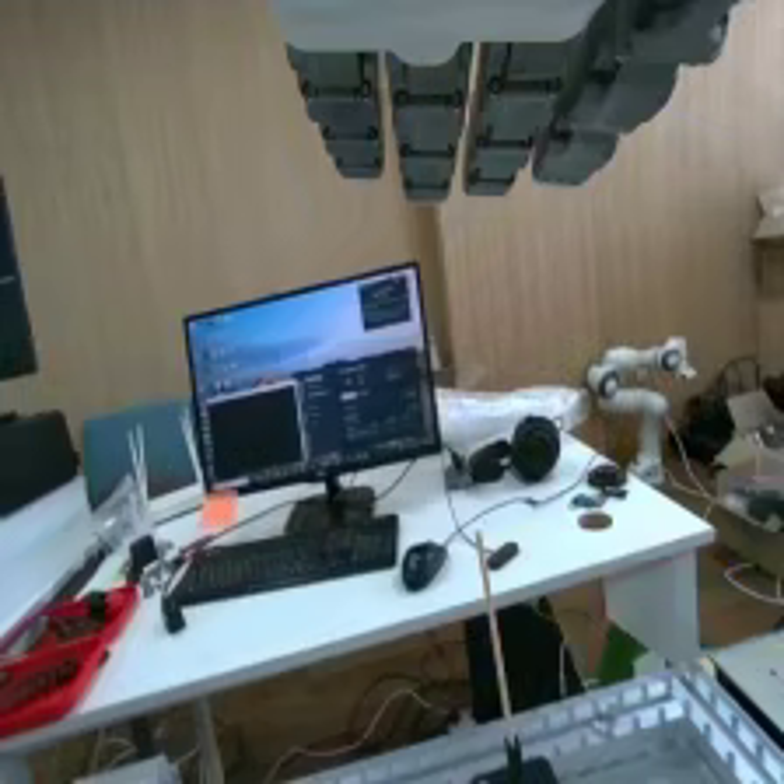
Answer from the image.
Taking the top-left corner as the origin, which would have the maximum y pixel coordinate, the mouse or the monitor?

the mouse

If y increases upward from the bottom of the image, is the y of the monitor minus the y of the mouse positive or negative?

positive

